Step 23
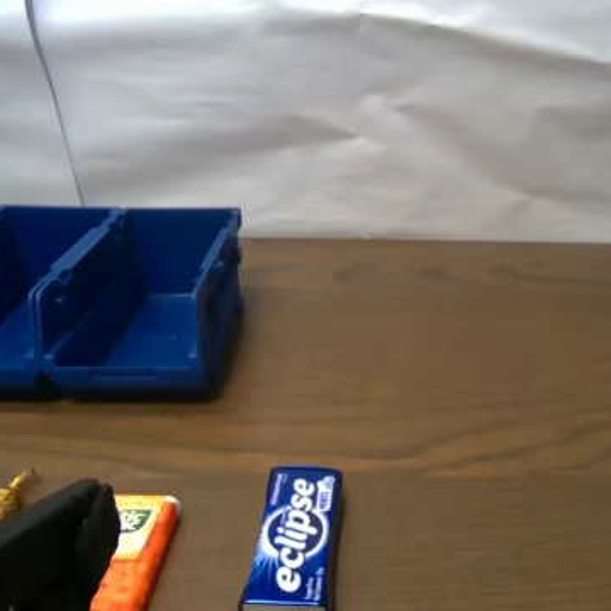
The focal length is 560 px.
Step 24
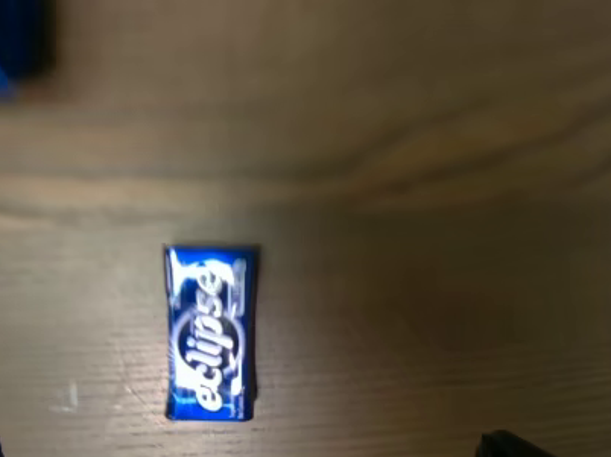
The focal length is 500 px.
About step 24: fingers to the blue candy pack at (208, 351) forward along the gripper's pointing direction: 3.9 inches
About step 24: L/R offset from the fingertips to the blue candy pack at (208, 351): 0.7 inches to the left
